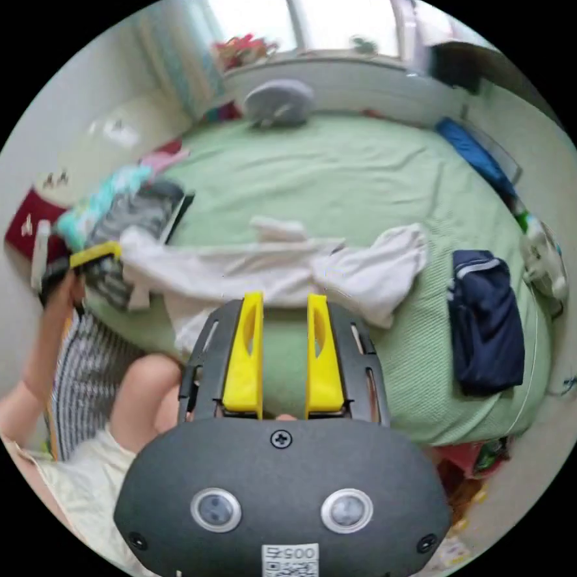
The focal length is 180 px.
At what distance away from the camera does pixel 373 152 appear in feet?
1.83

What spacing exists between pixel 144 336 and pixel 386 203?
0.73m

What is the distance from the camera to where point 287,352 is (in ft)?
0.96

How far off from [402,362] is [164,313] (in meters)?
0.53

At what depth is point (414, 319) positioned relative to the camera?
286 millimetres

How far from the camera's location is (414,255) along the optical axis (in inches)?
11.28

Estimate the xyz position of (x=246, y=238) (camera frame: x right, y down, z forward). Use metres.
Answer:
(-0.104, -0.124, 0.433)

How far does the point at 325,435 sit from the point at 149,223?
561mm

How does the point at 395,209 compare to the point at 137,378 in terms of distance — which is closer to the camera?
the point at 137,378

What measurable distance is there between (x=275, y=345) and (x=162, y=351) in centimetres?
29.4

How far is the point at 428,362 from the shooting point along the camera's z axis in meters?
0.25

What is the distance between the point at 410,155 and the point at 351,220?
0.54 meters

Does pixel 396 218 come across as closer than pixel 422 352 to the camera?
No

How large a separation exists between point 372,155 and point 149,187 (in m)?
0.76

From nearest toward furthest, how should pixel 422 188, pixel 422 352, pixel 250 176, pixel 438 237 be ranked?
pixel 422 352 < pixel 438 237 < pixel 422 188 < pixel 250 176

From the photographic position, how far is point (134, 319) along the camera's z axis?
1.343 ft

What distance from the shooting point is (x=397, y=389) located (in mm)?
246

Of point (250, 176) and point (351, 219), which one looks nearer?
point (351, 219)

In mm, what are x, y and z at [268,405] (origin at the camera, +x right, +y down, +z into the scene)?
(-35, 206, 279)

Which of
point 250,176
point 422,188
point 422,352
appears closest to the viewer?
point 422,352

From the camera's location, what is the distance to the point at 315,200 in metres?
0.45

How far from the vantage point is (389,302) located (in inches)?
10.07

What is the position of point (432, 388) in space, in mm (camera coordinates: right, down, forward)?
(259, 172, 232)
